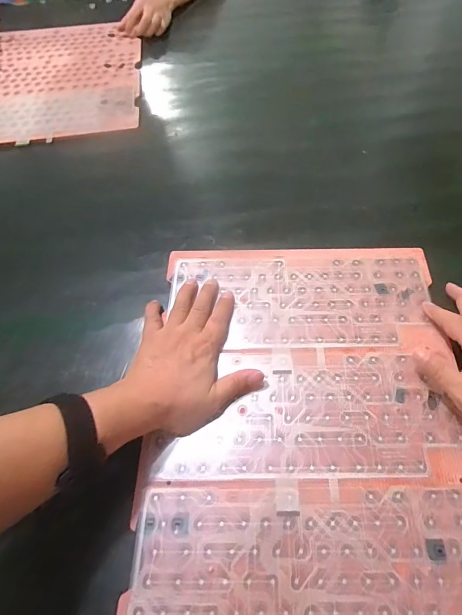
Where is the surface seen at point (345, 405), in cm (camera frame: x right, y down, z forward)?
(11.5, 9.3, 38.2)

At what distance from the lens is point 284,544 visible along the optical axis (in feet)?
1.116

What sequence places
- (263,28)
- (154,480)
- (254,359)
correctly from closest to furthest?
(154,480), (254,359), (263,28)

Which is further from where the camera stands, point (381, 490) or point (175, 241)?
point (175, 241)

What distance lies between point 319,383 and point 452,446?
130mm

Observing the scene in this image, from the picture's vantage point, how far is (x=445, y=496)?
1.124ft

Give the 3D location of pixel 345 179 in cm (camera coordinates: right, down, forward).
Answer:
(17.0, -19.1, 52.4)

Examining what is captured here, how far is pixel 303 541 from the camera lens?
13.38 inches

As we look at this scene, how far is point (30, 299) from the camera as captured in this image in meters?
0.511

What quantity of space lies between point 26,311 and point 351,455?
0.413 metres

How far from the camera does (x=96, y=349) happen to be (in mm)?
442

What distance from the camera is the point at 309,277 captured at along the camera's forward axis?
44.6cm

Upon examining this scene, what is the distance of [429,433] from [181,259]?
12.72 inches

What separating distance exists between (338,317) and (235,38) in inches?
28.08

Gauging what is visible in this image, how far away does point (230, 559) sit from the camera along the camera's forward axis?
34.0cm

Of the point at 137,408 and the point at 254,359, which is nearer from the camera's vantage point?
the point at 137,408

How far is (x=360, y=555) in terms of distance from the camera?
0.331 metres

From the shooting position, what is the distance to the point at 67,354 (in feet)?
1.455

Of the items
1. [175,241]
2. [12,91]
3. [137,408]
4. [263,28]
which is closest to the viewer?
[137,408]

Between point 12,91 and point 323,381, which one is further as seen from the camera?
point 12,91

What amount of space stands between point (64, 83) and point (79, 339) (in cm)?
52.1

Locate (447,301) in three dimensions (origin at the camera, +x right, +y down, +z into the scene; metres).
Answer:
(0.248, -0.009, 0.417)

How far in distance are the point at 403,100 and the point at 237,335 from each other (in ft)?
1.668
